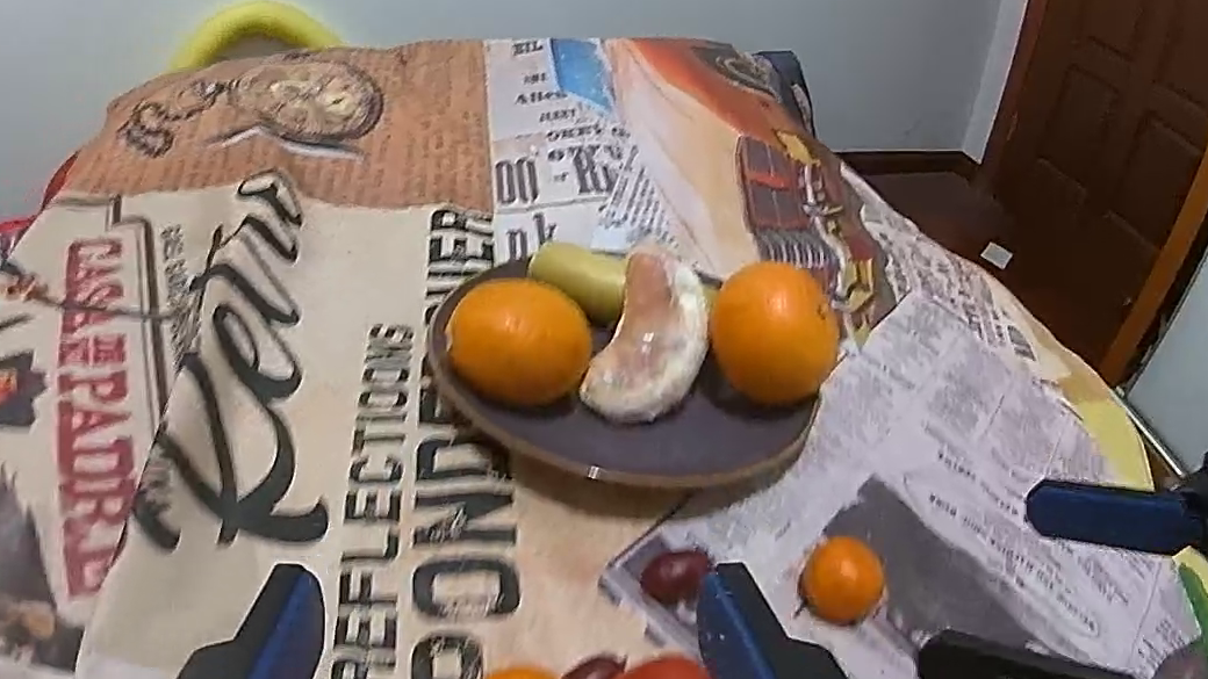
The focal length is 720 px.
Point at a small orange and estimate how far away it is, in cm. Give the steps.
Location: (774, 319)
Edges: (774, 262), (774, 404)
Size in the image = 404 - 262 = 142 px
Real size ≈ 6.6 cm
Distance = focal length * real size / size in the image = 720 * 6.6 / 142 = 33.5 cm
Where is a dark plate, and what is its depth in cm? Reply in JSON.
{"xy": [716, 439], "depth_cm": 31.9}
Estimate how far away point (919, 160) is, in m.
1.926
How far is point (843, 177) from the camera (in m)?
0.554
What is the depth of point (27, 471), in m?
0.266
